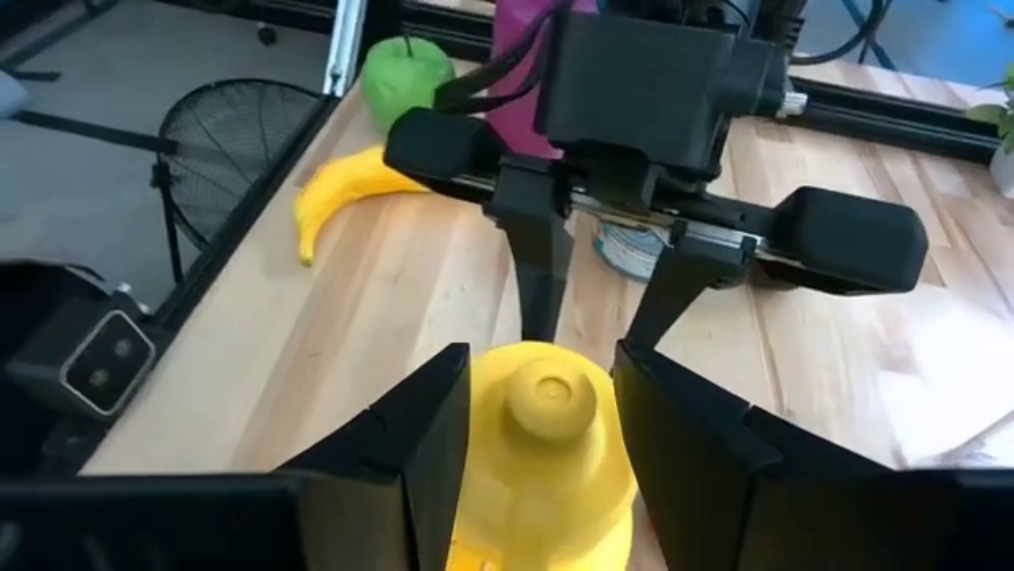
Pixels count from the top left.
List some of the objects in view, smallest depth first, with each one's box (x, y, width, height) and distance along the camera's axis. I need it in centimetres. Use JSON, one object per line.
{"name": "yellow banana", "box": [295, 146, 134, 120], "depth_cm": 37.2}
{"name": "green apple", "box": [361, 36, 94, 97], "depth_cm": 40.7}
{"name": "green potted plant", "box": [966, 63, 48, 135], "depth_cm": 49.1}
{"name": "black mesh fan", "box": [154, 79, 166, 203], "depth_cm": 100.9}

